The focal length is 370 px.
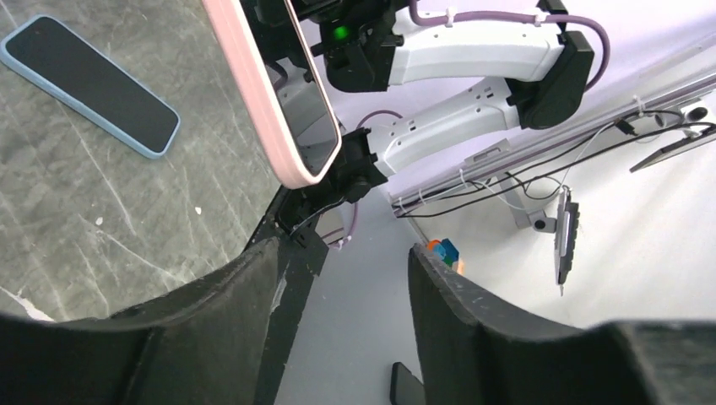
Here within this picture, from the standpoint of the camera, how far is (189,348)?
0.07 meters

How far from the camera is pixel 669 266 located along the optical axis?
1.15m

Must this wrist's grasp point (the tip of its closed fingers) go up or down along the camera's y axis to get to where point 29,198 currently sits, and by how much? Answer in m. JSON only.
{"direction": "up", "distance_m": 0.022}

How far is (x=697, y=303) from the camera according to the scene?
1.24 meters

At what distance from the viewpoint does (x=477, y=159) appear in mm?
836

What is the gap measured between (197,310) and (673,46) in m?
0.96

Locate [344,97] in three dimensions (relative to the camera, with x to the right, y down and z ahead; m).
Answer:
(-0.027, -0.235, 0.798)

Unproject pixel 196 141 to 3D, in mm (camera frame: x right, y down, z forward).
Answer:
(-200, -79, 451)

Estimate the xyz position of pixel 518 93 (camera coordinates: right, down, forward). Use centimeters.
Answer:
(19.1, -13.2, 42.9)

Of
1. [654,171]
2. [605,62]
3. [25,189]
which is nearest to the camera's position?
[25,189]

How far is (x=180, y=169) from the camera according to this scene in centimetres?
41.3

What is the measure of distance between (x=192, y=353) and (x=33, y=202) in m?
0.31

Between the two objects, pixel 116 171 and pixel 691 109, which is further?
pixel 691 109

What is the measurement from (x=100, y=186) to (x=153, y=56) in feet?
0.66

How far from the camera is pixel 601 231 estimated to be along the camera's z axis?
3.585ft

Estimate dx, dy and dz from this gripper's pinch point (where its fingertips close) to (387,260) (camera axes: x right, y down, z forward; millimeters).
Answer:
(71, 100, 622)

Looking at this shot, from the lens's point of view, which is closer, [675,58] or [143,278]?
[143,278]

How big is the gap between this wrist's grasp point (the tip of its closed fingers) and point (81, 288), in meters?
0.26

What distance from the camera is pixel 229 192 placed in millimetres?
465

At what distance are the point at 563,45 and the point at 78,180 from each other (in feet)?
1.60

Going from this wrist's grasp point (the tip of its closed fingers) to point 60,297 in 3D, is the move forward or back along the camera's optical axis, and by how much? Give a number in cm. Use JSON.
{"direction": "forward", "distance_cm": 12.6}

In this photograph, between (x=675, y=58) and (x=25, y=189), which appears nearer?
(x=25, y=189)

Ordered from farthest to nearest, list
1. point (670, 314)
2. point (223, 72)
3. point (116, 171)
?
1. point (670, 314)
2. point (223, 72)
3. point (116, 171)

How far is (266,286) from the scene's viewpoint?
12.7 centimetres

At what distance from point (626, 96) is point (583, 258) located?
629 millimetres

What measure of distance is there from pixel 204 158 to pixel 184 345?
0.42 metres

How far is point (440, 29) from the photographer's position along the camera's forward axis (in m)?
0.36
